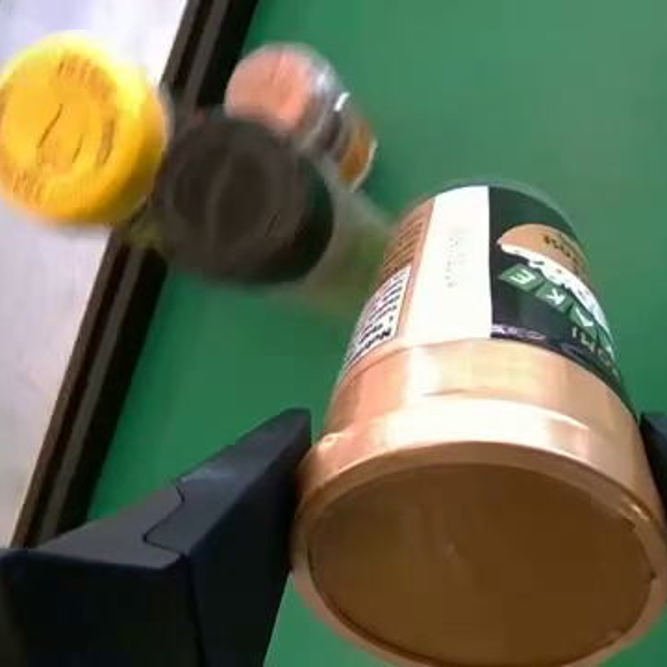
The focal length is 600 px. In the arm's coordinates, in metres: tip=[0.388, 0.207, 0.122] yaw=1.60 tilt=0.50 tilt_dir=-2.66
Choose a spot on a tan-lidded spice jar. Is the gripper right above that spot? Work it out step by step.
Tan-lidded spice jar: pixel (467, 371)
Going straight down, the gripper lands at: (473, 444)
Error right in the image ~ 0.002 m
Error up in the image ~ 0.012 m
Image right, in the arm's axes = (cos(yaw), sin(yaw)) = (cos(1.60), sin(1.60)) = (-0.029, 1.000)
Image up, in the arm's axes = (-sin(yaw), cos(yaw)) = (-1.000, -0.029)
Move = error right * image right + error up * image up = 0.002 * (-0.029, 1.000) + 0.012 * (-1.000, -0.029) = (-0.012, 0.002) m
Goal = tip + move = (0.388, 0.207) + (-0.012, 0.002) = (0.376, 0.209) m
Length of the move = sqrt((-0.012)**2 + 0.002**2) = 0.012 m
Lined up (within 0.02 m)? 0.012 < 0.02, so yes
